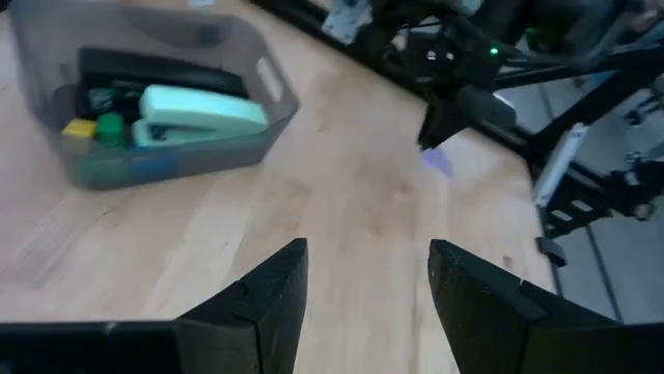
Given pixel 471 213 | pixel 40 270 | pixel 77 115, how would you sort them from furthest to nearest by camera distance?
1. pixel 471 213
2. pixel 77 115
3. pixel 40 270

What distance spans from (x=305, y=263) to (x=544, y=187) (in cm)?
59.6

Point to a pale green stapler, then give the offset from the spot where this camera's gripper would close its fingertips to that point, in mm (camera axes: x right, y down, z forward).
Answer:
(202, 112), offset (-127, -88, 186)

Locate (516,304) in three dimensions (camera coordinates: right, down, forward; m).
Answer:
(0.035, 0.022, 0.064)

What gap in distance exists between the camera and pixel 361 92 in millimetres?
511

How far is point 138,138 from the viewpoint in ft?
0.977

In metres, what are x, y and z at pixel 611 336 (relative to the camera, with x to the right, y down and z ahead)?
(0.036, 0.019, 0.043)

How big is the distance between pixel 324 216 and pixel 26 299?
242 millimetres

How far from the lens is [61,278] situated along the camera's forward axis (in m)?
0.233

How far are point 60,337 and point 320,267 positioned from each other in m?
0.296

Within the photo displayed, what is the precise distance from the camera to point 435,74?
36.5 centimetres

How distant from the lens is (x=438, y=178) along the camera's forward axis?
18.98 inches

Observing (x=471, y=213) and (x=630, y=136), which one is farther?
(x=630, y=136)

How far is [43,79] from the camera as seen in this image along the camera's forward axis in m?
0.259

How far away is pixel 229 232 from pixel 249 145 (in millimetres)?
83

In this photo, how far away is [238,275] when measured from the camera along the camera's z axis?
0.288 meters

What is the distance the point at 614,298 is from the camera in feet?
5.892

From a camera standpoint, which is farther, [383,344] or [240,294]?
[383,344]
